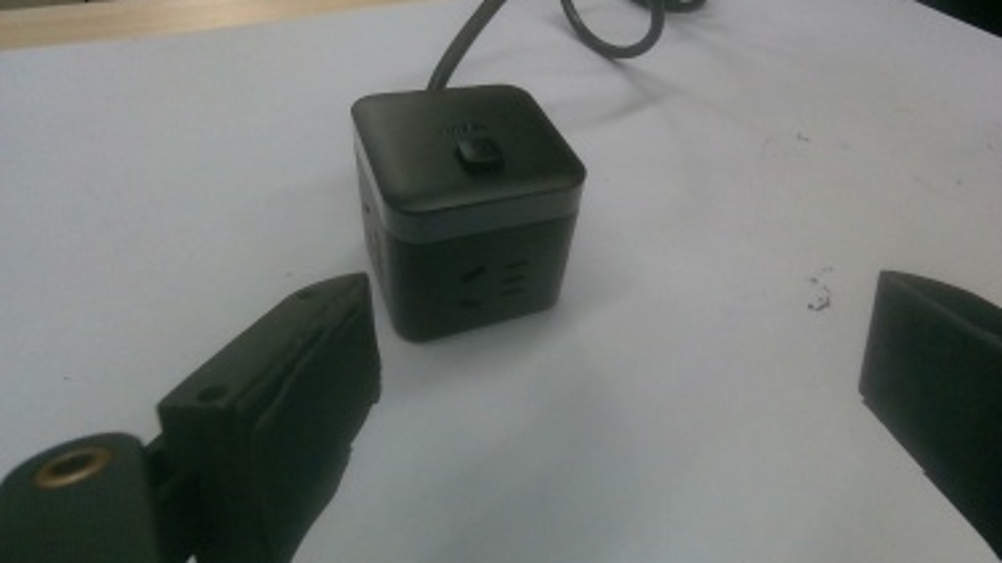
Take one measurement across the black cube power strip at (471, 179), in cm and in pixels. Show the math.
Real span ≈ 7.8 cm
Edge pixels: (461, 88), (488, 322)
Span in the image = sqrt((488 - 461)^2 + (322 - 88)^2) = 236 px
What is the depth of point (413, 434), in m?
0.166
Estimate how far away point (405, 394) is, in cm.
17.5
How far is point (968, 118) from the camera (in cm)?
37.4
